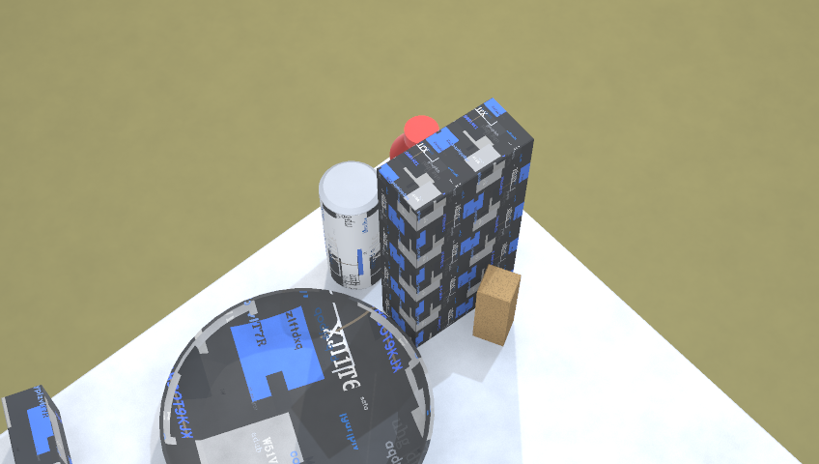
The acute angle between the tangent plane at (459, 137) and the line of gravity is 90°.
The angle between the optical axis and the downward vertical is 31°.
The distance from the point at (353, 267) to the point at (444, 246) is 134 mm.
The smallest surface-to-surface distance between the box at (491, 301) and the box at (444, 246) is 5 mm.
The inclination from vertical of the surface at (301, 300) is 42°.
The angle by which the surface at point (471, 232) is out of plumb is 0°.
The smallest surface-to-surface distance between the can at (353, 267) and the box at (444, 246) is 23 mm.
